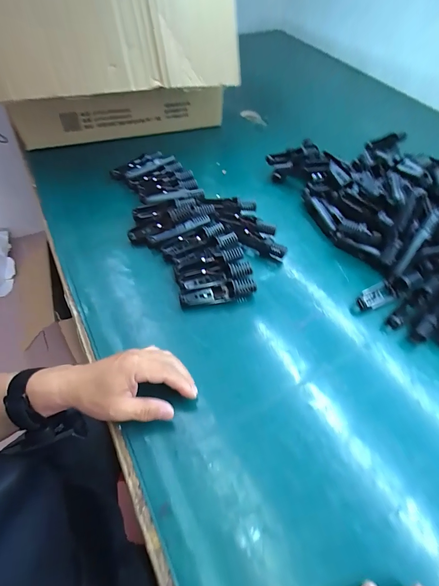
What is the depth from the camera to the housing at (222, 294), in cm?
46.5
